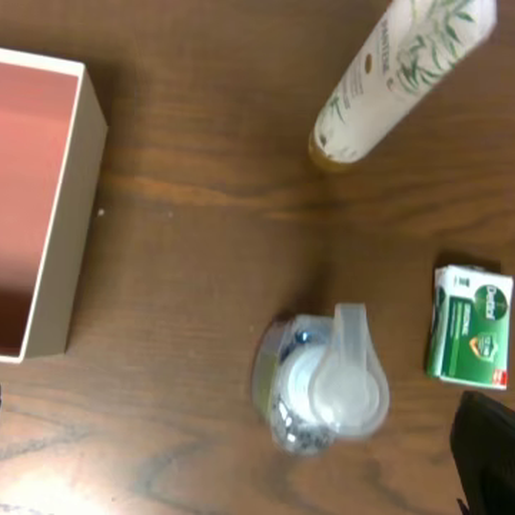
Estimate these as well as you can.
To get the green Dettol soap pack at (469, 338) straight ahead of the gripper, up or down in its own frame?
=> Down
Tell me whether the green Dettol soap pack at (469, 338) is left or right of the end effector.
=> Right
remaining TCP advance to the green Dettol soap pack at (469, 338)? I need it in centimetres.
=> 21.7 centimetres
